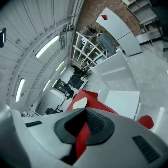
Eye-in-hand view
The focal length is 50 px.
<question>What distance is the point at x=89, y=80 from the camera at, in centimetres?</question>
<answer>305.0 centimetres</answer>
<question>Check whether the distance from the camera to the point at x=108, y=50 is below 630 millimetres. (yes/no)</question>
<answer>no</answer>
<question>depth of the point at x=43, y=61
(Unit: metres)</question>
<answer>2.272 metres</answer>
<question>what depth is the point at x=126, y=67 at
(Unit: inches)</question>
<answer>9.9 inches</answer>
